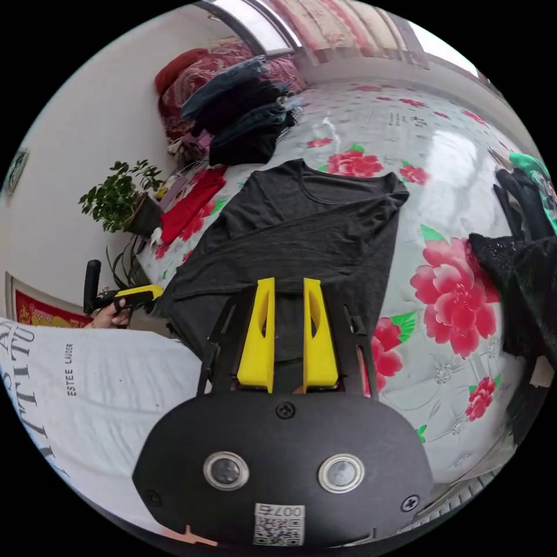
<question>Distance of point (246,219) relative to point (340,285) (inches)? Number only.</question>
<answer>9.9</answer>
<question>Distance of point (258,242) relative to point (257,177) (inches)? Number only.</question>
<answer>8.4</answer>
<question>Distance of point (229,145) relative to point (294,204) (inches)? Number only.</question>
<answer>15.9</answer>
<question>Estimate the camera's range to point (294,204). (in inches) Number only.</question>
<answer>12.5</answer>
<question>What's the z-distance of point (257,177) from the camera (inches)? Number only.</question>
<answer>15.0</answer>
<question>How far does the camera sit from point (258,242) (inches)? Number only.</question>
<answer>12.4</answer>
